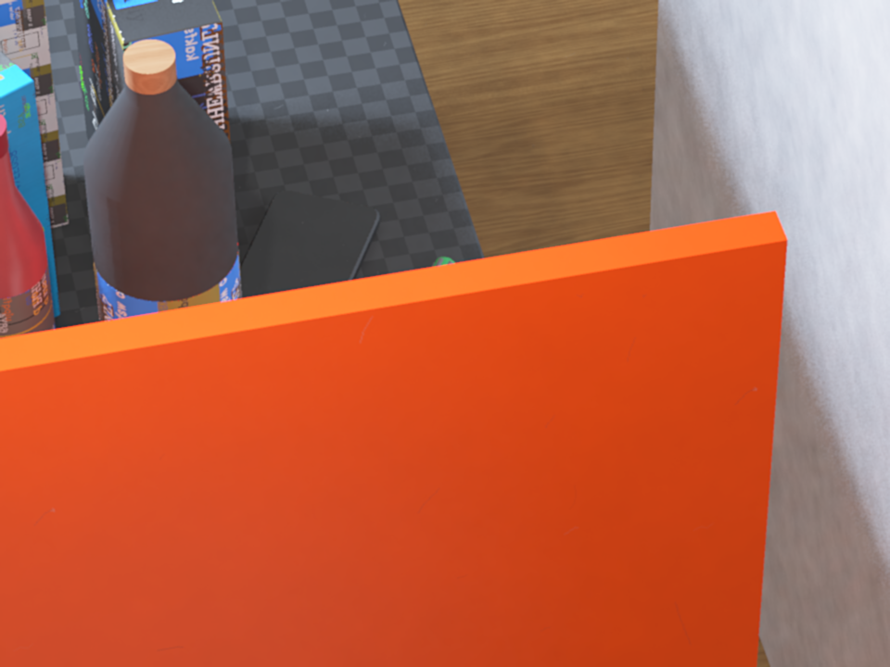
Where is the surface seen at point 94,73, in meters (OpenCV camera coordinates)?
(-0.230, -0.171, 2.561)

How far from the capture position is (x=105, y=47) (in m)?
2.486

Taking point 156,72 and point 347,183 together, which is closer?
point 156,72

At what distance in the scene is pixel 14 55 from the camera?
2.486 m

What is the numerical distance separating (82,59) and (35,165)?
0.171 meters

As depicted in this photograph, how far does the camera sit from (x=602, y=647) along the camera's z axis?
1969 mm

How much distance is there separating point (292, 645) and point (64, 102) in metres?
0.856

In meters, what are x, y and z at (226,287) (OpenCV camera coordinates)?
(-0.132, -0.028, 2.351)

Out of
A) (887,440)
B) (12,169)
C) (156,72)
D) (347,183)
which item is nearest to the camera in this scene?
(156,72)

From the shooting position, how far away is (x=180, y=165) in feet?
7.453

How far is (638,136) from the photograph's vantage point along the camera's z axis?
151.16 inches

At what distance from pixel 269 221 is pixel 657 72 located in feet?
2.921

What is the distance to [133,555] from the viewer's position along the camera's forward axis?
1.842m

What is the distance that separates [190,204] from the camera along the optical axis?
228.1cm

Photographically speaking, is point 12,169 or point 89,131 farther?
point 89,131

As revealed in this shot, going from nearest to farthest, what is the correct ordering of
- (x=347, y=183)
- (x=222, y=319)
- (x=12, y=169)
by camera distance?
1. (x=222, y=319)
2. (x=12, y=169)
3. (x=347, y=183)

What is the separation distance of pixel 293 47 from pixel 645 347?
37.42 inches

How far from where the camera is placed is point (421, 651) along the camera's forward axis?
1.940m

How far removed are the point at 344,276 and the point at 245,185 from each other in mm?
119

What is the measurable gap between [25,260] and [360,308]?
0.655 m

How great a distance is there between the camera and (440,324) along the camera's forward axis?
1779 mm

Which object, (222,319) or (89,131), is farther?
(89,131)

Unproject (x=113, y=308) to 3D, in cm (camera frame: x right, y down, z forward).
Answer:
(-20.0, -1.5, 235.3)
